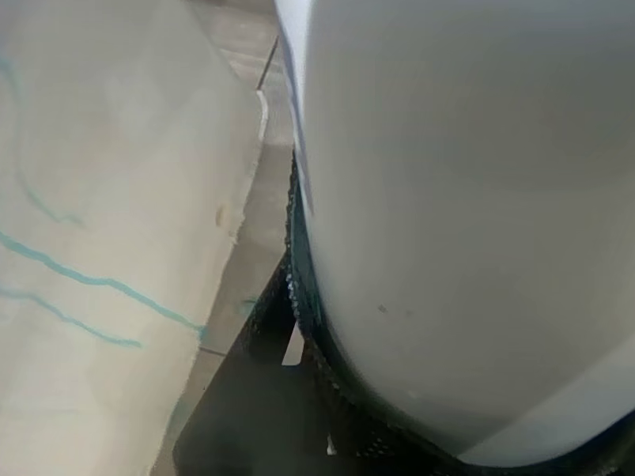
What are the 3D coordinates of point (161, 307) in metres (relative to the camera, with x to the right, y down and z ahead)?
(-0.102, 0.046, 0.349)

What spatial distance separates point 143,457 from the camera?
1.185 ft

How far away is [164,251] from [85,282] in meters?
0.071

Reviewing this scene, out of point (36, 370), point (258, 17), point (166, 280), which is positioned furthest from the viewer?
point (258, 17)

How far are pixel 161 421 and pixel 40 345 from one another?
146 millimetres

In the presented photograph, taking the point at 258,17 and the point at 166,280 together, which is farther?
the point at 258,17

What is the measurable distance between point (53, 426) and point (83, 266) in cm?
8.4

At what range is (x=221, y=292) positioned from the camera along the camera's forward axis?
0.432m

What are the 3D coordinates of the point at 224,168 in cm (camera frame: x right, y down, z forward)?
(-7.2, -5.5, 41.1)

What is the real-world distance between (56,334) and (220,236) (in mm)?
173

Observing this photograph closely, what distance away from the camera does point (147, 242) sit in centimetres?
32.1

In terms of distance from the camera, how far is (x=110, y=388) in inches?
12.21

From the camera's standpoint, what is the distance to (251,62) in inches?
20.25

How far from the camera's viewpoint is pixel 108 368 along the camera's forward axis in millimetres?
306

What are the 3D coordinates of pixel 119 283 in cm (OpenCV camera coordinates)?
(-11.1, 2.6, 30.1)

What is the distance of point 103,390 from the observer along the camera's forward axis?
1.003 feet

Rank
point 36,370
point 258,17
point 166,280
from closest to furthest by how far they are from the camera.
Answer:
1. point 36,370
2. point 166,280
3. point 258,17

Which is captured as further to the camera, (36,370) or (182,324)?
(182,324)

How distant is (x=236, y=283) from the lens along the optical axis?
43.6 centimetres

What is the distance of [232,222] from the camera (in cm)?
44.1

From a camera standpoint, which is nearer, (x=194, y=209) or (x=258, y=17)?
(x=194, y=209)

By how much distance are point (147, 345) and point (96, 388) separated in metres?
0.046
